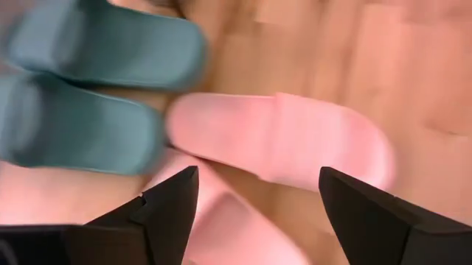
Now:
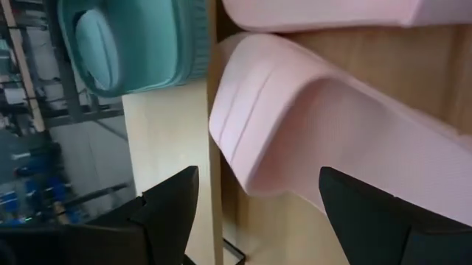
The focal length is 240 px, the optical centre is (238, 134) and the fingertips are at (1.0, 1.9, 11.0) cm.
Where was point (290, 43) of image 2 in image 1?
[210, 168]
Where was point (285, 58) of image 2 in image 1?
[208, 176]
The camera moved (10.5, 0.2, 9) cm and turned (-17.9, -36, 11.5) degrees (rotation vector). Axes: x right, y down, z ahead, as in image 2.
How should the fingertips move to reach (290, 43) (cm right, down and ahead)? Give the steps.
Same point in image 1: (210, 168)
Lens distortion: small
Without the rotation = (210, 168) rotated by (17.9, 36, -11.5) degrees = (374, 78)
Shift in x = 374 - 290 = 84 px
Pixels from centre = 374 - 238 = 136 px
Depth = (focal length · move right - pixels from centre · move ahead) / shift = (240 · 10.5 - 136 · 9) / 84 = (2520 - 1224) / 84 = 1296 / 84 = 15.4 cm
Right of the camera = (x - centre x) · depth / focal length = (290 - 238) · 15.4 / 240 = 3.3 cm
Down from the camera = (y - centre y) · depth / focal length = (43 - 134) · 15.4 / 240 = -5.8 cm
From the fingertips = (right, down, depth) - fingertips = (3.3, -5.8, 15.4) - (1.0, 1.9, 11.0) = (2.3, -7.7, 4.4) cm
Is that point where the fingertips would close? no
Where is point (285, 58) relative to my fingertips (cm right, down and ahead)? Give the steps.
Same point in image 1: (208, 176)
Lens distortion: small
Without the rotation = (208, 176) rotated by (17.9, 36, -11.5) degrees = (373, 87)
Shift in x = 373 - 285 = 88 px
Pixels from centre = 373 - 238 = 135 px
Depth = (focal length · move right - pixels from centre · move ahead) / shift = (240 · 10.5 - 135 · 9) / 88 = (2520 - 1215) / 88 = 1305 / 88 = 14.8 cm
Right of the camera = (x - centre x) · depth / focal length = (285 - 238) · 14.8 / 240 = 2.9 cm
Down from the camera = (y - centre y) · depth / focal length = (58 - 134) · 14.8 / 240 = -4.7 cm
From the fingertips = (right, down, depth) - fingertips = (2.9, -4.7, 14.8) - (1.0, 1.9, 11.0) = (1.9, -6.6, 3.8) cm
Is that point where the fingertips would close? no
